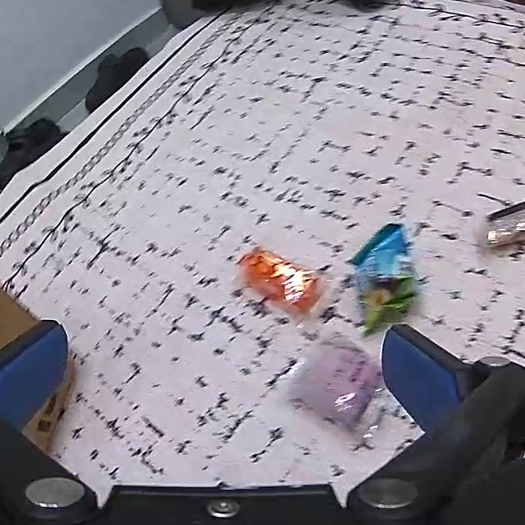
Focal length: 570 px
<question>Based on the photo, is the orange packet near column 279, row 282 narrow enough to grip with fingers that open to 0.016 metres? (yes/no)</question>
<answer>No</answer>
<question>I need the orange packet near column 279, row 282 at the blue-green packet near column 386, row 274. Do I move it left or right in the picture?</question>
<answer>Right</answer>
<question>Picture-wise, does getting the blue-green packet near column 386, row 274 to the pale purple packet near column 336, row 381 require moving it down or up?</question>
<answer>Down</answer>
<question>Going by the picture alone, is the pale purple packet near column 336, row 381 up or down from the orange packet near column 279, row 282? One word.</question>
<answer>Down</answer>
